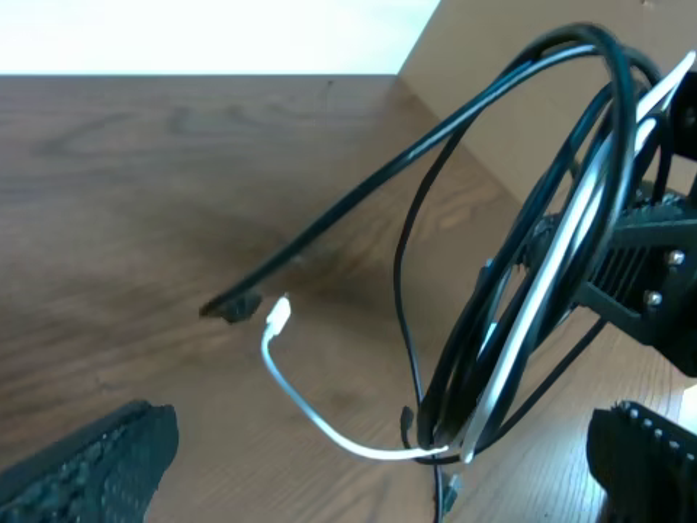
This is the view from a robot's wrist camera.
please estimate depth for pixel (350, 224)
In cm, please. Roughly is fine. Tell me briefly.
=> Pixel (350, 224) has a depth from the camera of 60 cm.
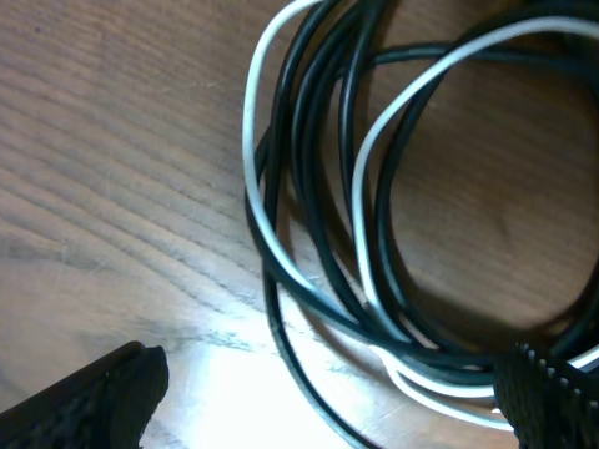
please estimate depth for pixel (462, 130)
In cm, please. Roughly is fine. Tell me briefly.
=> Pixel (462, 130) has a depth from the camera of 13 cm.
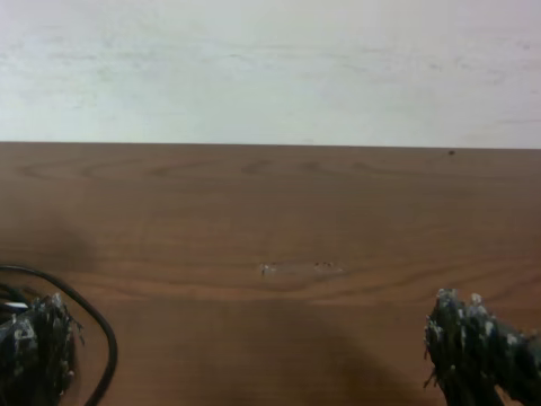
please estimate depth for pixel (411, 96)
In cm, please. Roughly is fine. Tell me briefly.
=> Pixel (411, 96) has a depth from the camera of 59 cm.
